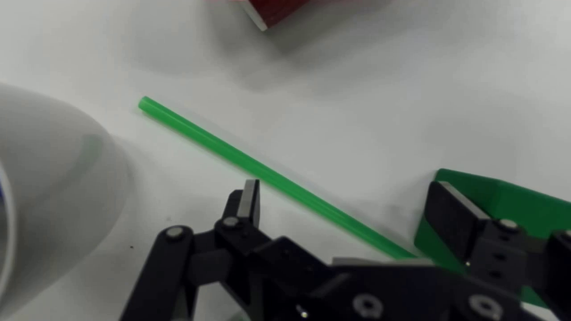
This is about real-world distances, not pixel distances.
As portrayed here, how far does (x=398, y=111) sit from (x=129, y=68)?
15.5cm

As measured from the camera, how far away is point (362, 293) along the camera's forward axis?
0.236ft

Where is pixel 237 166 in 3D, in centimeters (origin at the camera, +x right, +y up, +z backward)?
(-2.5, -0.4, -17.7)

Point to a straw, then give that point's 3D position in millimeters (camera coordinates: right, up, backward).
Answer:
(277, 179), at (-2, -11, -176)

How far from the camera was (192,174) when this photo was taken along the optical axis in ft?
0.579

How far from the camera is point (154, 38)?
169 mm

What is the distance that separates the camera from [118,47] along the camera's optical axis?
0.169 metres

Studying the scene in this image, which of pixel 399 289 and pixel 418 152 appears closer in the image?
pixel 399 289

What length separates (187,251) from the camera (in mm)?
99

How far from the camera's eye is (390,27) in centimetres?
17.4

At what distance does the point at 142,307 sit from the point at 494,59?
0.211 meters

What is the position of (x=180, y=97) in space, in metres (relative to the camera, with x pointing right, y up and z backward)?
(-0.057, 0.035, -0.173)

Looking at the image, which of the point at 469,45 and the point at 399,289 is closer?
the point at 399,289

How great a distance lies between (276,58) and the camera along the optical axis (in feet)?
0.568

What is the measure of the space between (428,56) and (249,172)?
123 mm

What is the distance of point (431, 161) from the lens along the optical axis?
18.2cm

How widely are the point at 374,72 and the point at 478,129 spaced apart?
7.1 cm
